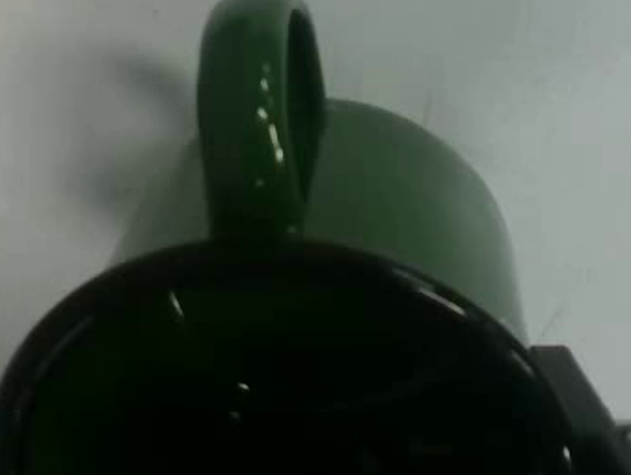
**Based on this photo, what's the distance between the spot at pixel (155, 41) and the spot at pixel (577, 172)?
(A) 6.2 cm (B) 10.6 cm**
(B) 10.6 cm

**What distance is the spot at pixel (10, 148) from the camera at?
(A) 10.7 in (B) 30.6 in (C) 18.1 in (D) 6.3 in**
(A) 10.7 in

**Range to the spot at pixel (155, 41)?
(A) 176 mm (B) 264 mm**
(B) 264 mm

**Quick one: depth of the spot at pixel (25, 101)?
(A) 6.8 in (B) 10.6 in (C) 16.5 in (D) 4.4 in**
(B) 10.6 in

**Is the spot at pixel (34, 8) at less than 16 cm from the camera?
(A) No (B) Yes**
(A) No

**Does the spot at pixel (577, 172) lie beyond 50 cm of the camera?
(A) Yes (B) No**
(B) No

